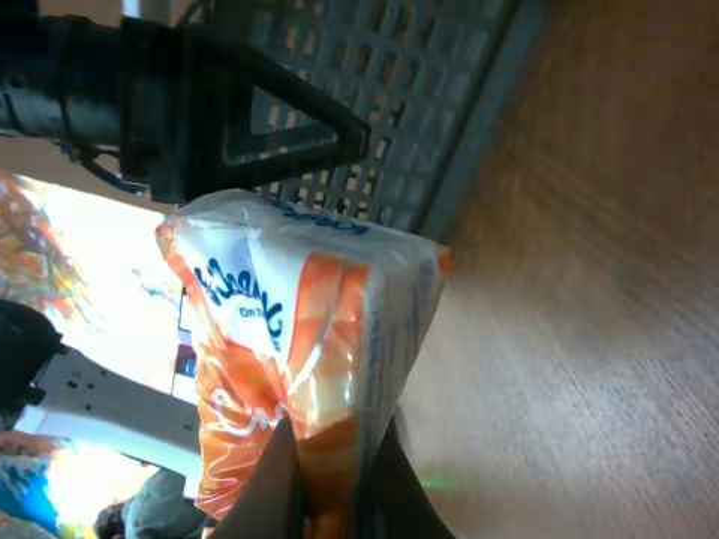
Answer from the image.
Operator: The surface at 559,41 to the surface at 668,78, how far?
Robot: roughly 5.8 in
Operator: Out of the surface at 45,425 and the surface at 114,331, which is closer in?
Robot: the surface at 45,425
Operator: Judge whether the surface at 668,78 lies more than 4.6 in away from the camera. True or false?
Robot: true
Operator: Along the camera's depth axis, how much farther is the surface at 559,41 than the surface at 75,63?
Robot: roughly 8.3 in
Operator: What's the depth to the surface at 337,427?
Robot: roughly 2.8 in
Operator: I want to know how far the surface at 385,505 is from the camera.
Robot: roughly 2.5 in
